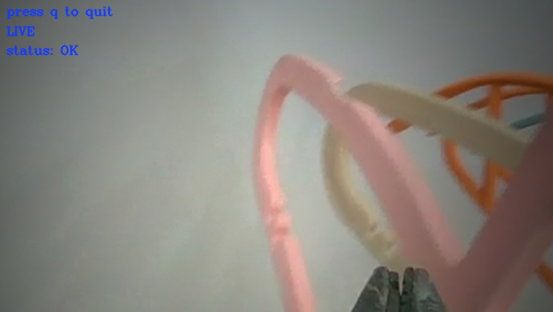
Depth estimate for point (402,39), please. About 47.1cm.
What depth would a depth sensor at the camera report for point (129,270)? About 59.1cm.
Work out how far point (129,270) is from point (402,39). About 29.0cm.
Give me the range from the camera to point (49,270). About 59.7cm.
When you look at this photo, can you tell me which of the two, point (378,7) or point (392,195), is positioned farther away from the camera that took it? Point (378,7).
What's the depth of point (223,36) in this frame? About 48.5cm.
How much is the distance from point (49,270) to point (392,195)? About 46.7cm.
